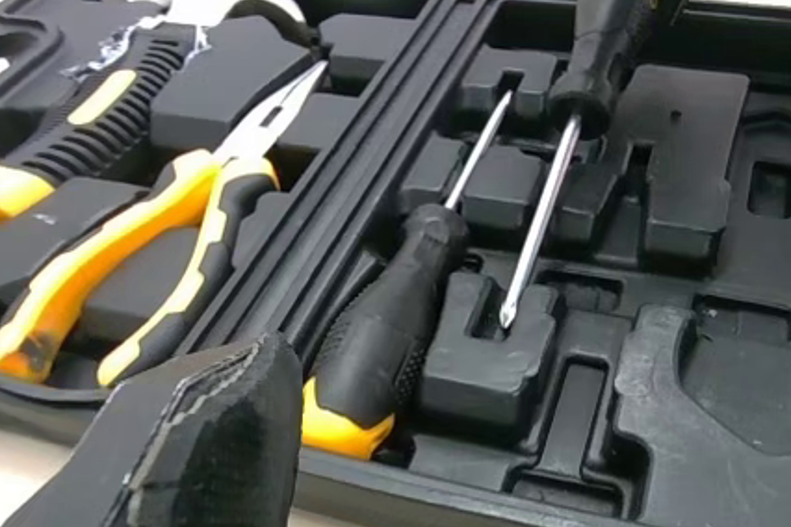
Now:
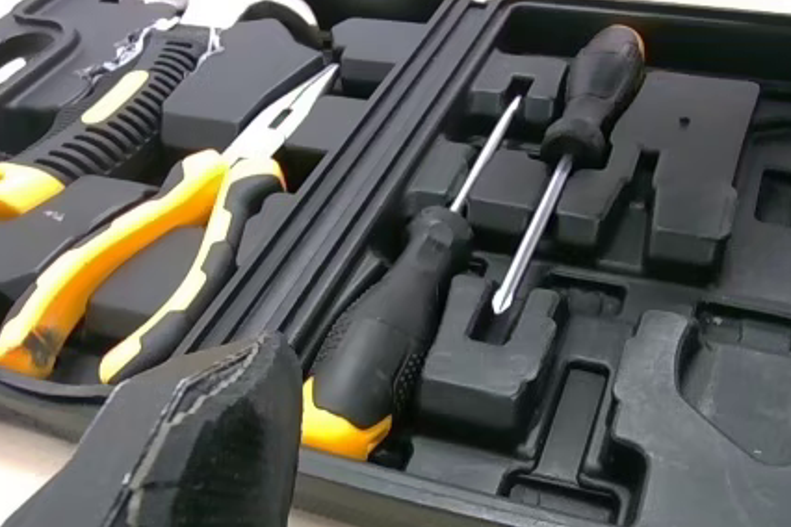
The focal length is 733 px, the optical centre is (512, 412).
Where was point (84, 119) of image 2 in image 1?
[71, 120]
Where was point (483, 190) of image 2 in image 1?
[478, 186]
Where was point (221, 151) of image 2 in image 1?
[213, 150]
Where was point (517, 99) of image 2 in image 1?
[508, 94]
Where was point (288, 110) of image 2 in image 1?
[279, 108]
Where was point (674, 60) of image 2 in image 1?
[664, 53]
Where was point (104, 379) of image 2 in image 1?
[103, 383]
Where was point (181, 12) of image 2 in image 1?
[165, 9]
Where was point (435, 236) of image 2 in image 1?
[431, 234]
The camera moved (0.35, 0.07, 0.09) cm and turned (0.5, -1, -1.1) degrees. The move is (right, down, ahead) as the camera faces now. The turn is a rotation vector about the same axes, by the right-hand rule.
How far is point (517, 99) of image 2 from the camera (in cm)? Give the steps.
Same point in image 1: (508, 94)
Lens distortion: small
Corrected for the turn = (508, 94) rotated by (-0.5, 1, 1.1) degrees = (527, 102)
Shift in x = 527 - 517 = 10 px
Pixels from centre = 527 - 512 = 15 px
Depth = (focal length * move right - pixels from centre * move ahead) / shift = (733 * 0.35 - 15 * 0.09) / 10 = (256.55 - 1.35) / 10 = 255.2 / 10 = 25.5 cm
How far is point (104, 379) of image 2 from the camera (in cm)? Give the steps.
Same point in image 1: (103, 383)
Lens distortion: small
Corrected for the turn = (103, 383) rotated by (-0.5, 1, 1.1) degrees = (120, 382)
Shift in x = 120 - 104 = 16 px
Pixels from centre = 120 - 512 = -392 px
Depth = (focal length * move right - pixels from centre * move ahead) / shift = (733 * 0.35 - (-392) * 0.09) / 16 = (256.55 - (-35.28)) / 16 = 291.83 / 16 = 18.2 cm
